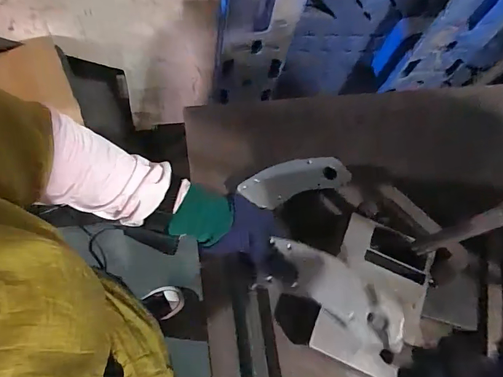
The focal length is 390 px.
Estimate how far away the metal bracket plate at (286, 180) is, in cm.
63.5
